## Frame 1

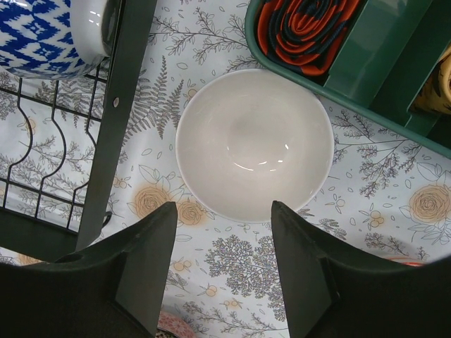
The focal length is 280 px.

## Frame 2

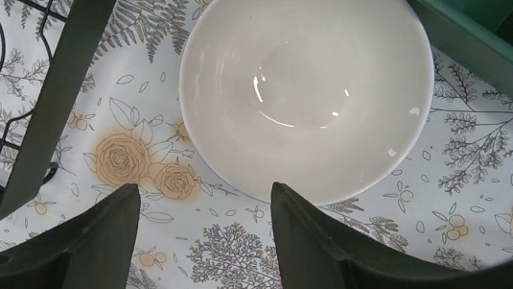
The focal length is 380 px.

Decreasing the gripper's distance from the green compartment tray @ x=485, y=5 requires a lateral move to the right.
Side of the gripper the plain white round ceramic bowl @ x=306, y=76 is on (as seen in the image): right
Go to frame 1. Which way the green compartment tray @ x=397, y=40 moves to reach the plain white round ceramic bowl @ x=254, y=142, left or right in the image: left.
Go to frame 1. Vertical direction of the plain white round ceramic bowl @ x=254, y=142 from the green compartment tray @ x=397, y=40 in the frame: down
